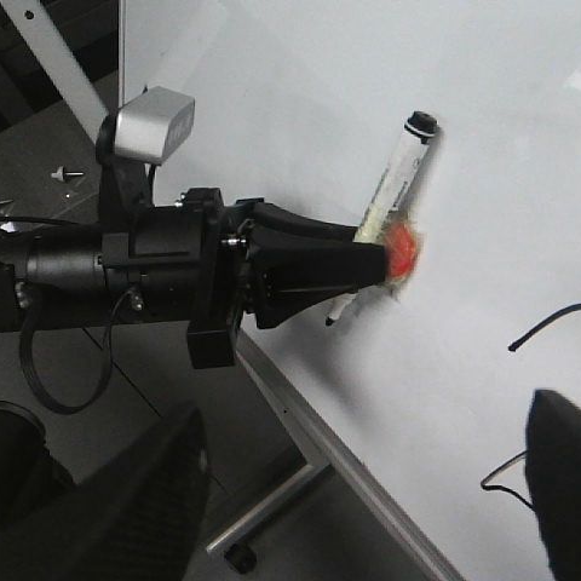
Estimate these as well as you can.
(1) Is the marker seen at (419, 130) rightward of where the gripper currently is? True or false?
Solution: true
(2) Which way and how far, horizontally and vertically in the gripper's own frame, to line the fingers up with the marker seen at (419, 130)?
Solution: 3 centimeters to the right / 4 centimeters up
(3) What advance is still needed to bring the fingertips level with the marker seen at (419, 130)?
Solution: approx. 19 centimeters
